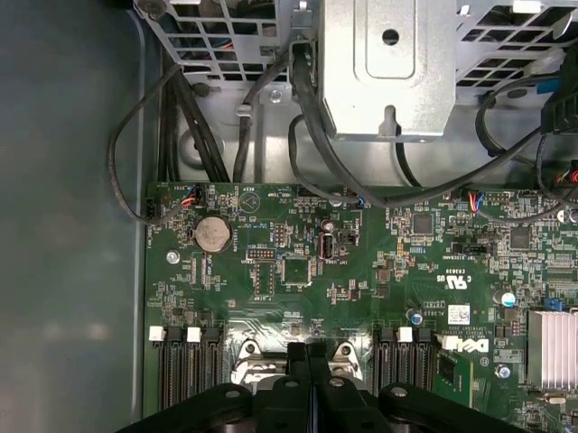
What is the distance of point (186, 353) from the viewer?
20.6 cm

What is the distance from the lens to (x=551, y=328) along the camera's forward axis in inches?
7.79

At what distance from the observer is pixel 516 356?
0.686 ft

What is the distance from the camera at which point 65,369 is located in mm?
139

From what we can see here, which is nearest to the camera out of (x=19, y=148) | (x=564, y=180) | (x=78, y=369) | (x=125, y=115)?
(x=19, y=148)

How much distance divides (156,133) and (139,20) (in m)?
0.062

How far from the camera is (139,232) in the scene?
0.670 feet

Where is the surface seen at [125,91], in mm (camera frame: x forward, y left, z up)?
(184, 83, 67)

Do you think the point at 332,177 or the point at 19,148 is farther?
the point at 332,177

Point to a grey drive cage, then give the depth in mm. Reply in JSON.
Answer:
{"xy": [389, 72], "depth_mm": 129}

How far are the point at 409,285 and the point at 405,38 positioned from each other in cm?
13.5

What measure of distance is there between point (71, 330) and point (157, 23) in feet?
0.440

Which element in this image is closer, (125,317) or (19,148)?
(19,148)

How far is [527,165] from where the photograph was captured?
207 mm

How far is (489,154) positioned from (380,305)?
0.117m

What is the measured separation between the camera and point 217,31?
161mm

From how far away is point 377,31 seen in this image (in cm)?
12.9

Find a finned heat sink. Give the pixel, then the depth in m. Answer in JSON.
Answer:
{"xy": [552, 347], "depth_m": 0.199}

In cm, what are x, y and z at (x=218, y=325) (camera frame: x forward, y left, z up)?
(20.8, 4.0, -6.1)
